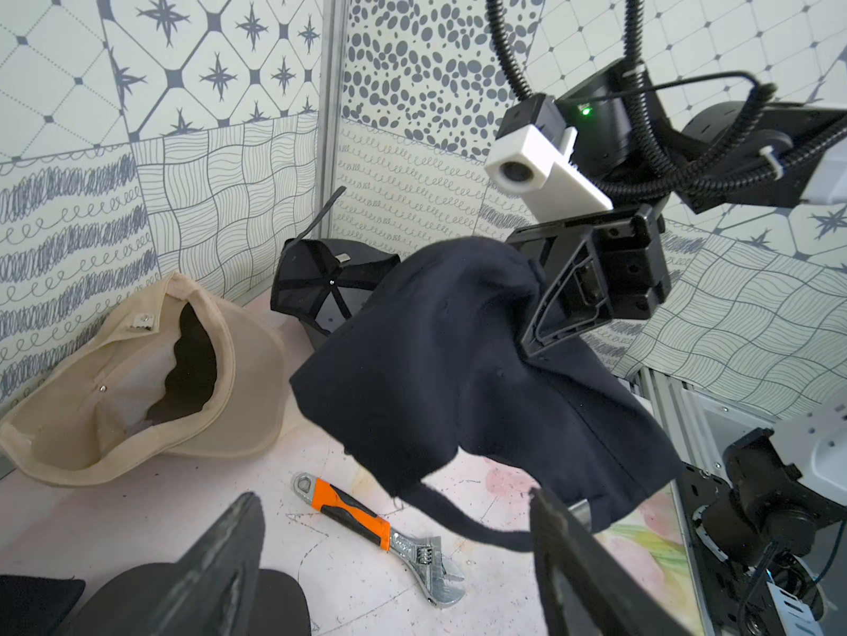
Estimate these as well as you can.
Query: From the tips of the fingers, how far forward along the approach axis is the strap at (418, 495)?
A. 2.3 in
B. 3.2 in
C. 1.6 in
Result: C
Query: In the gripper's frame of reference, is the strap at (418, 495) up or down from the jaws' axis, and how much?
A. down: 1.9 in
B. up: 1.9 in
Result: A
